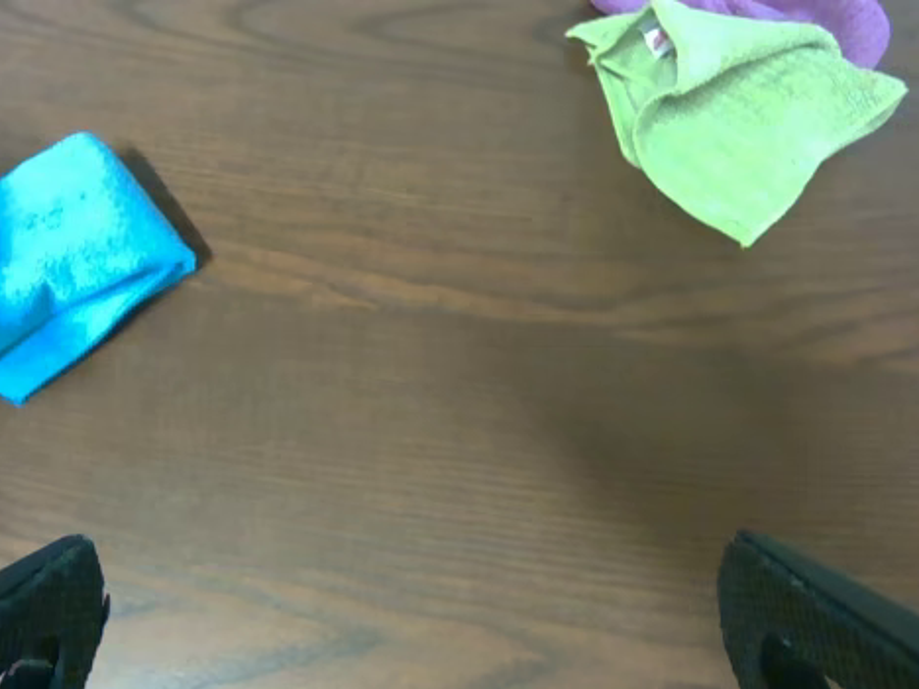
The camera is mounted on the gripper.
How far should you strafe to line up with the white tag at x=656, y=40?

16.1 centimetres to the right

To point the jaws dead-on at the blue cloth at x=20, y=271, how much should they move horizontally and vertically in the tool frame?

20.7 centimetres to the left, 3.2 centimetres down

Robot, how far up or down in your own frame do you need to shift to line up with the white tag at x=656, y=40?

8.4 centimetres up

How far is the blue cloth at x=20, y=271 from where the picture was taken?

34.2 centimetres

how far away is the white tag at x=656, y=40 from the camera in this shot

40.3 centimetres

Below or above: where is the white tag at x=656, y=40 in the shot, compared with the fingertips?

above

